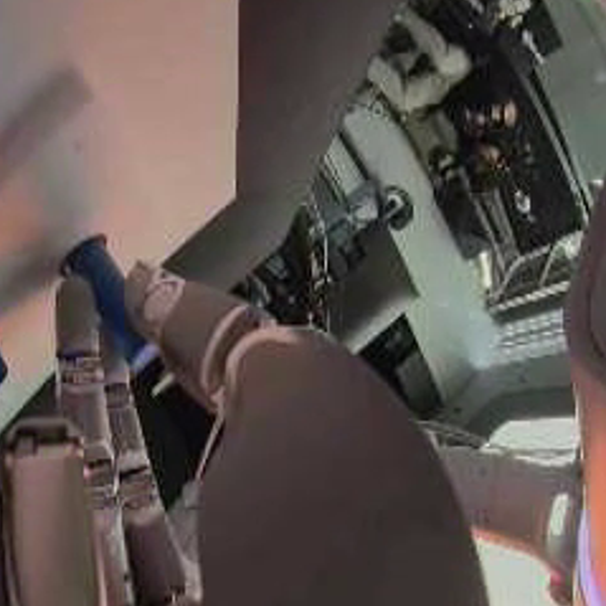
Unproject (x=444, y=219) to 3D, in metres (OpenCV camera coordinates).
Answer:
(1.282, -0.627, 3.050)

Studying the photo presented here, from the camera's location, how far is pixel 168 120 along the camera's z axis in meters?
0.109

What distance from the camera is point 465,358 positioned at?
3039 mm

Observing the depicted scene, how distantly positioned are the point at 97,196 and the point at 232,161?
0.090m

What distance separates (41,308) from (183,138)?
8.3 centimetres

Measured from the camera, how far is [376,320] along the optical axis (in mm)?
1533

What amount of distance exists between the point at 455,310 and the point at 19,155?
330.8cm

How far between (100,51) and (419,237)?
124.21 inches

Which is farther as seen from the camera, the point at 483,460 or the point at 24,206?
the point at 483,460

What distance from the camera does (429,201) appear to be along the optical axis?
3.023 meters

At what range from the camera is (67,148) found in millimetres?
76

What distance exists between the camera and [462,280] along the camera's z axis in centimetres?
306.7

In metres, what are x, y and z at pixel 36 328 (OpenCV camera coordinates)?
(-0.120, 0.004, 0.124)

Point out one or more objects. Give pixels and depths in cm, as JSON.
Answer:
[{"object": "blue peg", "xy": [97, 285], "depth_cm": 10.9}]

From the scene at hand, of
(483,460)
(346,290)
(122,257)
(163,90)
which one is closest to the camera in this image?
(163,90)

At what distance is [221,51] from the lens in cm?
10.5

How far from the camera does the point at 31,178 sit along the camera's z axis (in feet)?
0.226

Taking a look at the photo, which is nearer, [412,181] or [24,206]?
[24,206]
